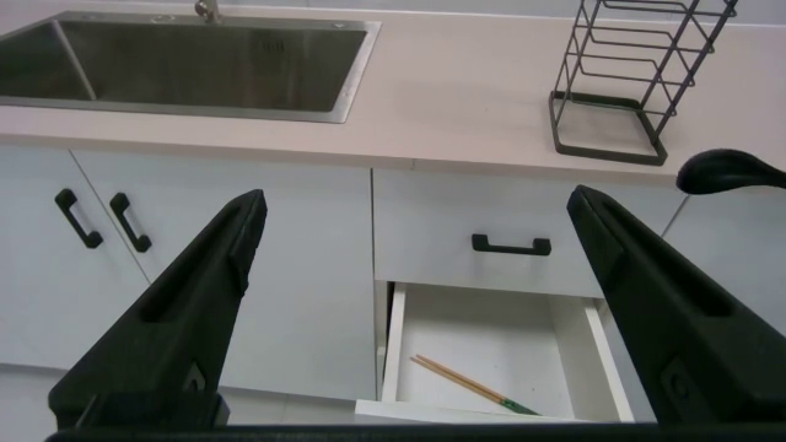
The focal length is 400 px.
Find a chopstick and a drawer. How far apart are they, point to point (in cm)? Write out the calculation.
Chopstick: at (430, 364), depth ≈ 70.0 cm
Drawer: at (520, 341), depth ≈ 73.5 cm
Gap in the image plane ≈ 17.0 cm
Depth gap = 73.5 − 70.0 = 3.5 cm
Straight-line distance = √(gap in the image plane² + depth gap²) = √(17.0² + 3.5²) = 17.4 cm
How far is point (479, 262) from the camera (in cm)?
56.7
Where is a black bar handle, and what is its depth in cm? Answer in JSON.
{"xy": [140, 241], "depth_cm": 59.0}
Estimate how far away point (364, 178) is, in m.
0.48
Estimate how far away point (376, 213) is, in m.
0.52
